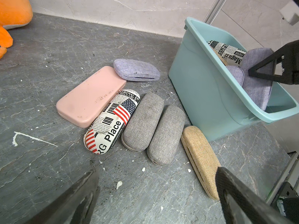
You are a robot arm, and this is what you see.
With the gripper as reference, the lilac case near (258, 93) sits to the right.
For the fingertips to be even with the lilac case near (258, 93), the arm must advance 18.2 centimeters.
